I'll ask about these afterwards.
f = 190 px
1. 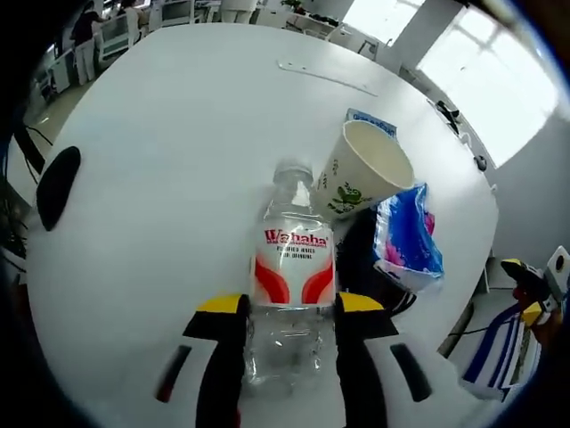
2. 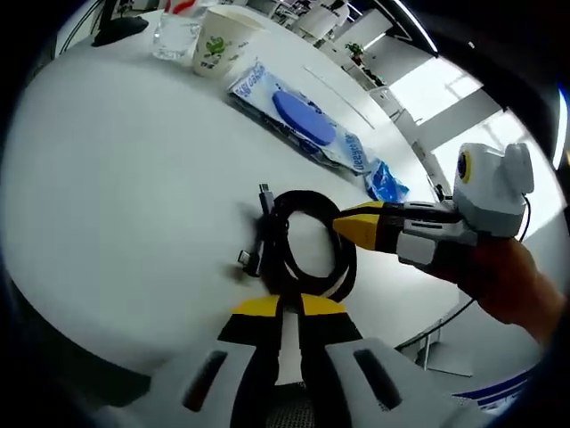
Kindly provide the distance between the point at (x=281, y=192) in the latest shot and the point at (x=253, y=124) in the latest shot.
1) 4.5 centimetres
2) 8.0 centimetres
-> 2)
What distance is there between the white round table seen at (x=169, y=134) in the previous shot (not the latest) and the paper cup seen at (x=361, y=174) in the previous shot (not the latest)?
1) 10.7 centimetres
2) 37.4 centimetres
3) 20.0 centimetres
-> 3)
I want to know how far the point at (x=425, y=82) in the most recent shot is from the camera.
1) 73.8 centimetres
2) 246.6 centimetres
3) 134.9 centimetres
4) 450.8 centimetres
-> 2)
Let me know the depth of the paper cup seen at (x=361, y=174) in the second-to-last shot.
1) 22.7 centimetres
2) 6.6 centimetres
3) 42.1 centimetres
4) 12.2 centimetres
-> 4)
